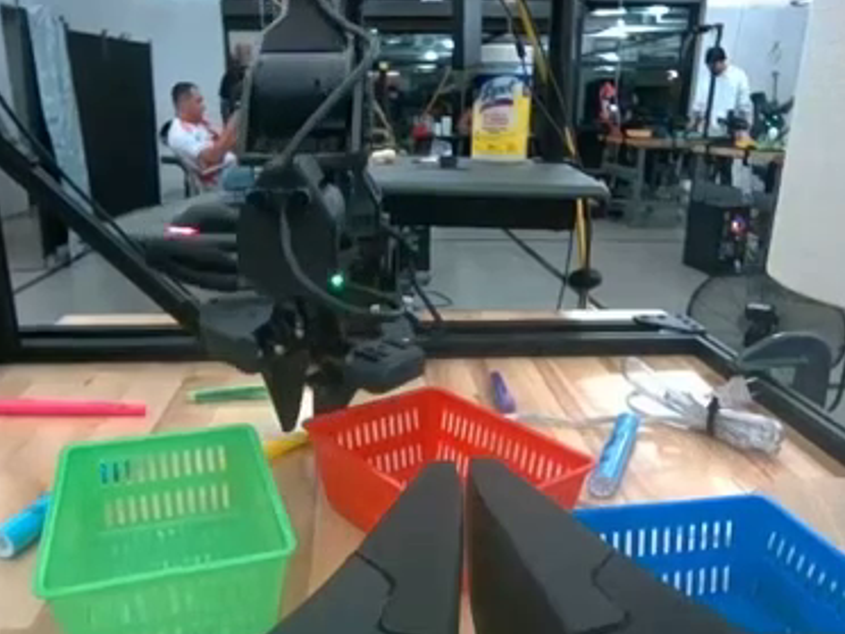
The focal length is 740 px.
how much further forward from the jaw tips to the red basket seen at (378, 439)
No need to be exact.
36 cm forward.
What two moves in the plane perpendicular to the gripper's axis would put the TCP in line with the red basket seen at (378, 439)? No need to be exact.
Shift 2 cm left and 17 cm down.
